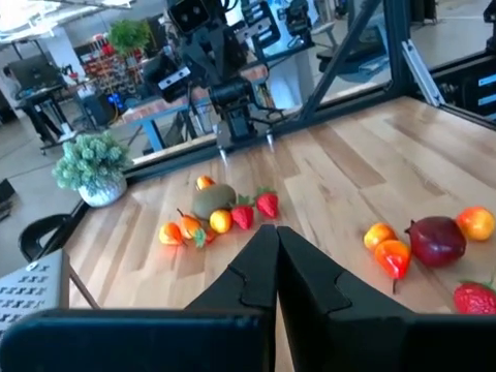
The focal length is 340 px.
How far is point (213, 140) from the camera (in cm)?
82.4
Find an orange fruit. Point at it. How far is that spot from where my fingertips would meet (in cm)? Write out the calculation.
Where the fingertips would meet: at (275, 247), depth ≈ 11.0 cm
Orange fruit: at (379, 234), depth ≈ 34.5 cm
Ahead = object depth − fingertip depth = 34.5 − 11.0 = 23.5 cm
Right of the fingertips ≈ 13.0 cm
Down from the fingertips ≈ 2.8 cm
Total distance = √(ahead² + right² + down²) = √(23.5² + 13.0² + 2.8²) = 27.0 cm
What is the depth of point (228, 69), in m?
0.43
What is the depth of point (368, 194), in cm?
45.6
